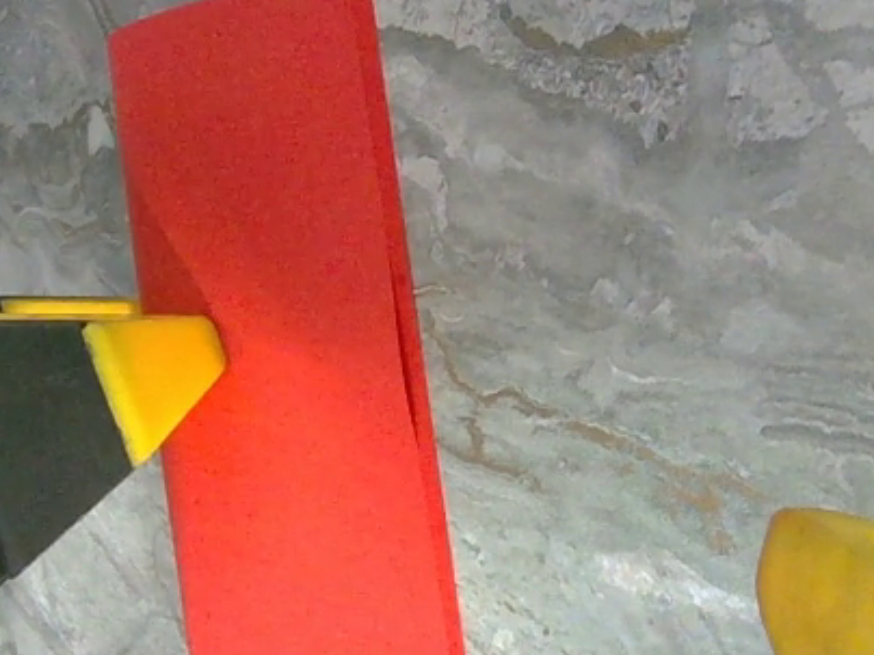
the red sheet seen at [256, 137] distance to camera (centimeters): 22.0
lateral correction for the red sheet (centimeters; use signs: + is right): -2.8
